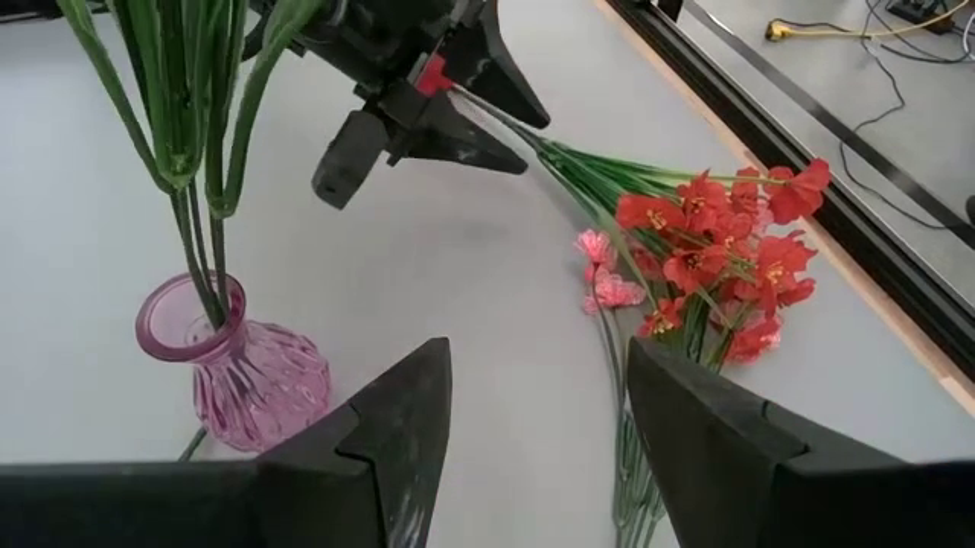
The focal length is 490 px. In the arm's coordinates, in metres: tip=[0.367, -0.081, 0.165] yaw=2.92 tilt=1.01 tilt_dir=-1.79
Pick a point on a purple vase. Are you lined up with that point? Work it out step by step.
Purple vase: pixel (262, 387)
Going straight down, the gripper lands at: (515, 519)
Offset right in the picture ≈ -0.110 m
Offset up in the picture ≈ 0.038 m
Picture right, in the arm's axes = (cos(yaw), sin(yaw)) = (cos(2.92), sin(2.92)) = (-0.976, 0.220)
Picture up, in the arm's axes = (-sin(yaw), cos(yaw)) = (-0.220, -0.976)
Move = offset right × picture right + offset up × picture up = -0.110 × (-0.976, 0.220) + 0.038 × (-0.220, -0.976) = (0.099, -0.061) m
New position = tip + move = (0.367, -0.081) + (0.099, -0.061) = (0.466, -0.142) m
Length of the move = √(0.099² + (-0.061)²) = 0.116 m
Lined up (within 0.02 m)? 0.116 ≥ 0.02, so no
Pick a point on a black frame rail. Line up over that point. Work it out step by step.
Black frame rail: pixel (939, 311)
Going straight down, the gripper lands at: (515, 519)
Offset right in the picture ≈ 0.262 m
Offset up in the picture ≈ 0.113 m
Picture right, in the arm's axes = (cos(yaw), sin(yaw)) = (cos(2.92), sin(2.92)) = (-0.976, 0.220)
Picture up, in the arm's axes = (-sin(yaw), cos(yaw)) = (-0.220, -0.976)
Move = offset right × picture right + offset up × picture up = 0.262 × (-0.976, 0.220) + 0.113 × (-0.220, -0.976) = (-0.281, -0.053) m
New position = tip + move = (0.367, -0.081) + (-0.281, -0.053) = (0.086, -0.134) m
Length of the move = √((-0.281)² + (-0.053)²) = 0.286 m
Lined up before moving (within 0.02 m)? 0.286 ≥ 0.02, so no
